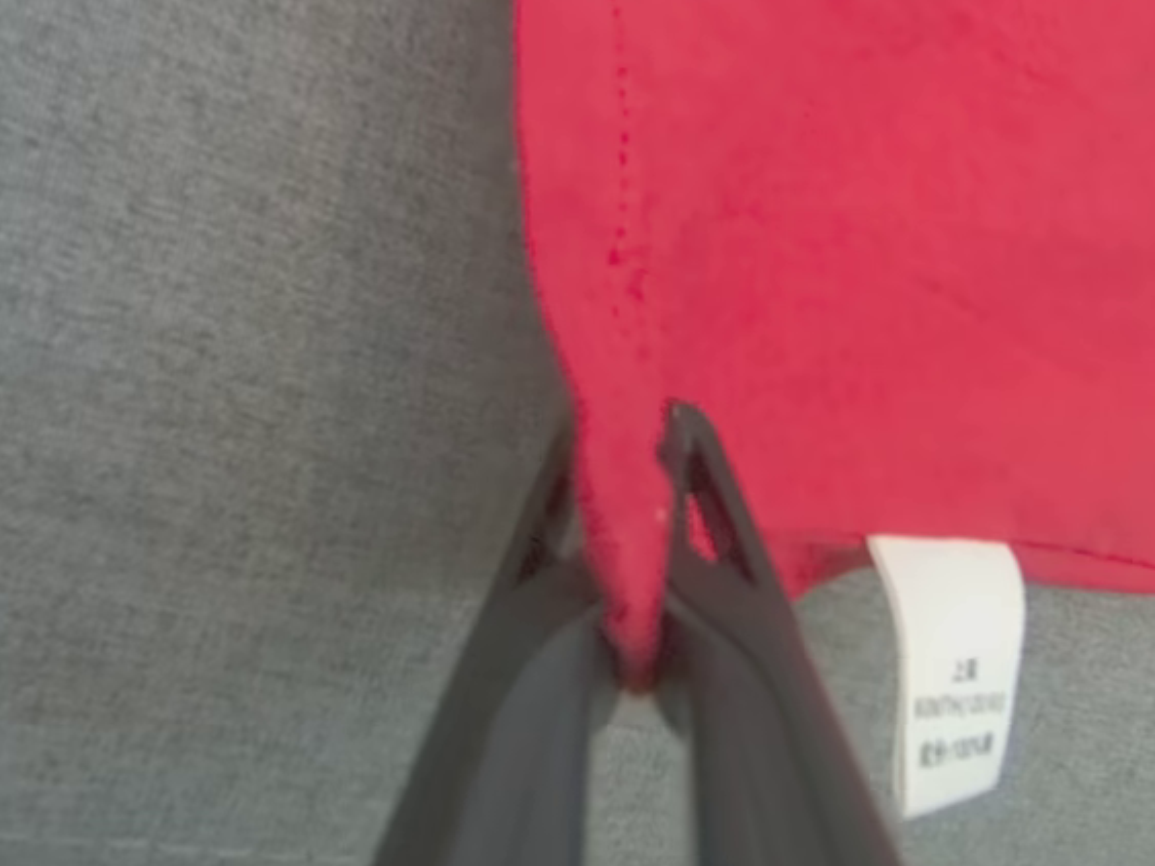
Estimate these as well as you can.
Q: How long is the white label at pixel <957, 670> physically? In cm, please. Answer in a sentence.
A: The estimated length of the white label at pixel <957, 670> is 3.2 centimetres.
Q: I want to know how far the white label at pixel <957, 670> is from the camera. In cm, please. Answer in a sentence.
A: The camera is separated from the white label at pixel <957, 670> by 12.1 centimetres.
